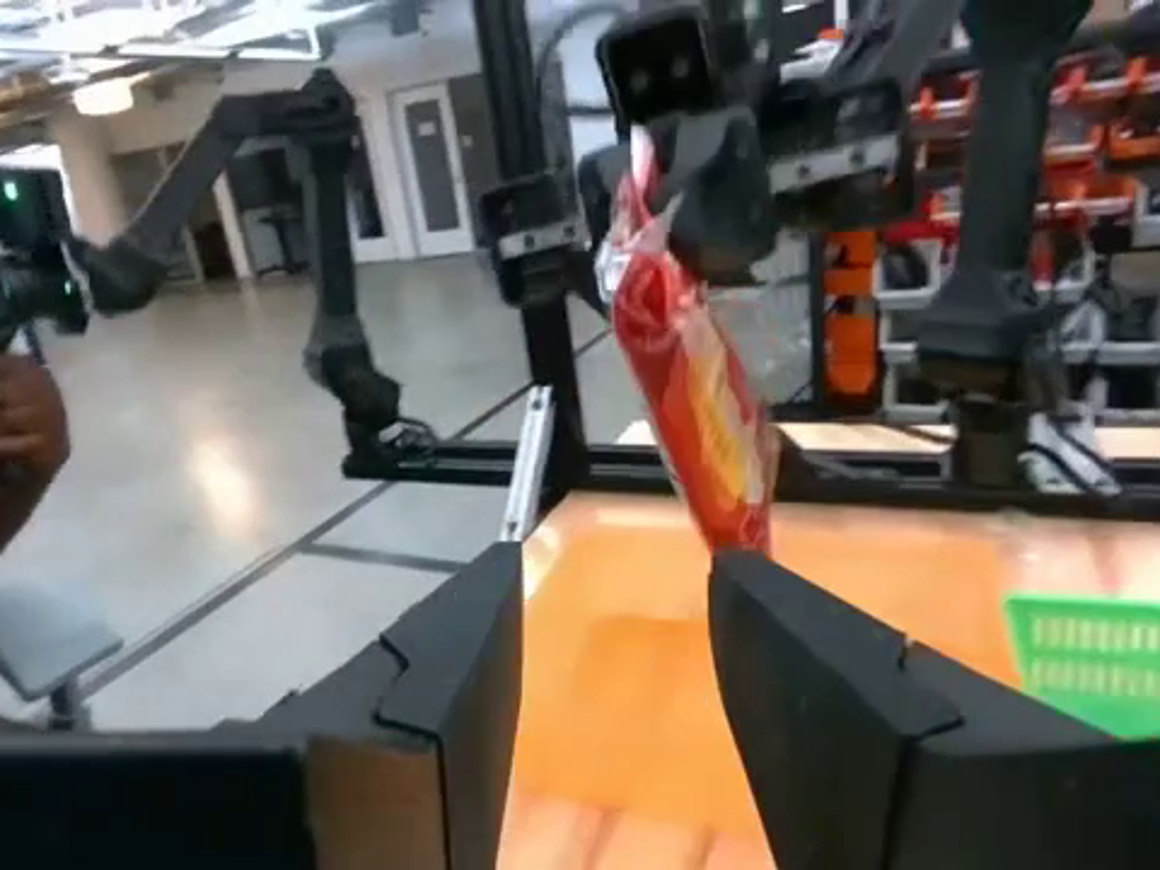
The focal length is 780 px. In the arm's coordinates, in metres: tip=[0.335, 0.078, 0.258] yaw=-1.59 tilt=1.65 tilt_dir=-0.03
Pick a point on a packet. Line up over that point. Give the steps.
Packet: at (699, 414)
Spot straight below the gripper: below the image
Offset right in the image ≈ 0.034 m
Offset up in the image ≈ 0.113 m
Image right, in the arm's axes = (cos(yaw), sin(yaw)) = (cos(-1.59), sin(-1.59)) = (-0.019, -1.000)
Image up, in the arm's axes = (-sin(yaw), cos(yaw)) = (1.000, -0.019)
Move = offset right · image right + offset up · image up = 0.034 · (-0.019, -1.000) + 0.113 · (1.000, -0.019) = (0.112, -0.036) m
Target = tip + move = (0.335, 0.078) + (0.112, -0.036) = (0.447, 0.042) m
Distance to move = √(0.112² + (-0.036)²) = 0.118 m
Already lined up (within 0.02 m)? 0.118 ≥ 0.02, so no
